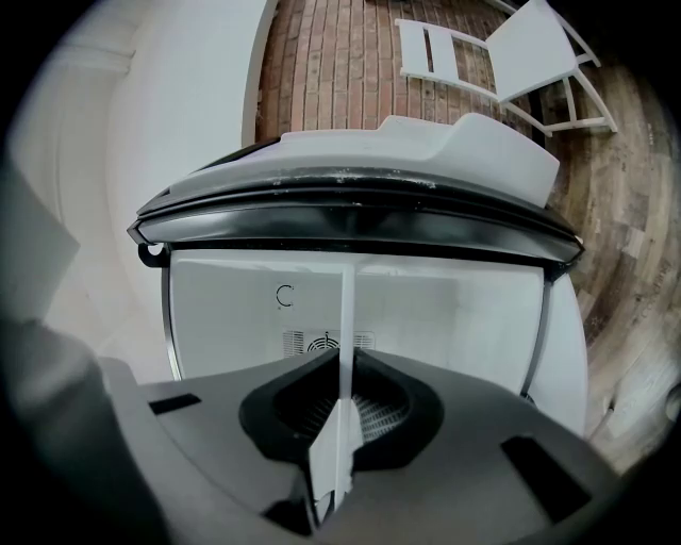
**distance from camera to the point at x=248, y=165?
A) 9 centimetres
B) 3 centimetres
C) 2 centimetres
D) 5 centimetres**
A) 9 centimetres

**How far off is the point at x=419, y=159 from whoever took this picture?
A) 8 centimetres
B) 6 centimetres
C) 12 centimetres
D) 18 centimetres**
A) 8 centimetres

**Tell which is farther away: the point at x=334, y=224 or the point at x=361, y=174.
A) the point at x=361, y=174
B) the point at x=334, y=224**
B) the point at x=334, y=224

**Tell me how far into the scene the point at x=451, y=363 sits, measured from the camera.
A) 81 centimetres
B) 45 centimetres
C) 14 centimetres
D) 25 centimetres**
D) 25 centimetres

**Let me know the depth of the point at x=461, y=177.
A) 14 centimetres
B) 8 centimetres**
B) 8 centimetres

